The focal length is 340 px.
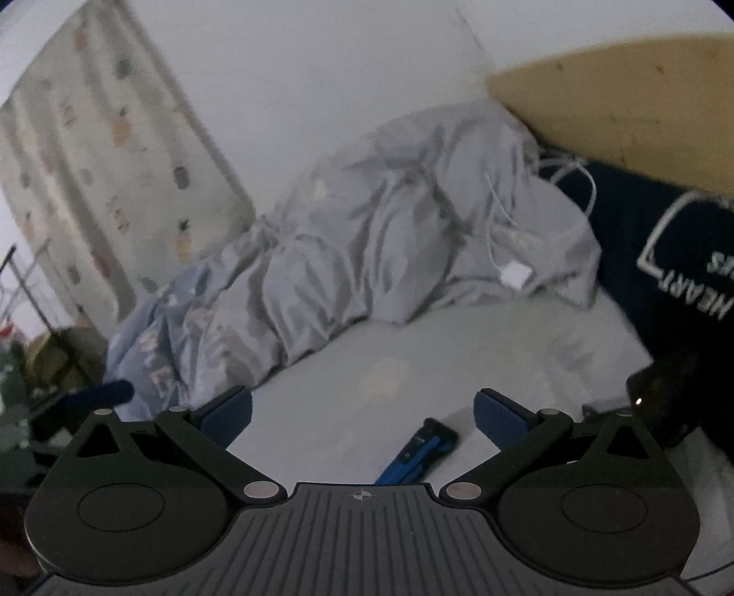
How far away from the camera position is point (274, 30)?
0.87 meters

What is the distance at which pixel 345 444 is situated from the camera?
0.52 meters

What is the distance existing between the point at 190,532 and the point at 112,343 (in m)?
1.55

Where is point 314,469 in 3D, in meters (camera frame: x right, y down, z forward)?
(-0.079, 0.258, 0.498)

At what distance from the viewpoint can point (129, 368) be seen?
0.81 meters

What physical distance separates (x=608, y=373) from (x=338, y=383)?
0.48m

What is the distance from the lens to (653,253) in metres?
0.38

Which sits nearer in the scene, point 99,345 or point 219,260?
point 219,260

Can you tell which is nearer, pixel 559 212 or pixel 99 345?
pixel 559 212

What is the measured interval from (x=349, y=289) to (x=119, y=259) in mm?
1091

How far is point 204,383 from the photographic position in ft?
2.41

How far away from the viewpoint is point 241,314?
2.632ft

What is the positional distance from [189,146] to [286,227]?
1.749ft

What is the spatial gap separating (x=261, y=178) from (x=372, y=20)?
0.70 m

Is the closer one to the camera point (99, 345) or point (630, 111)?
point (630, 111)

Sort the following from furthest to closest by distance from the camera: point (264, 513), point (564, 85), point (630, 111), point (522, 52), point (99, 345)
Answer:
1. point (99, 345)
2. point (522, 52)
3. point (564, 85)
4. point (630, 111)
5. point (264, 513)

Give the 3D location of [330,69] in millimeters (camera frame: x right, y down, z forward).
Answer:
(-115, -794, 955)

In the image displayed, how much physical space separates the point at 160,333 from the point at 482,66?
137.8cm

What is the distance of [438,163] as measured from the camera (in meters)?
0.81

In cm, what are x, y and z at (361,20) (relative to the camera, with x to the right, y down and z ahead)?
(-0.9, -97.3, 87.6)

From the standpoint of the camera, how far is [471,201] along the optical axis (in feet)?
2.43

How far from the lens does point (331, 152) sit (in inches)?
42.37

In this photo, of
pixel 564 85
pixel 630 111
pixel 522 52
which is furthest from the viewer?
pixel 522 52
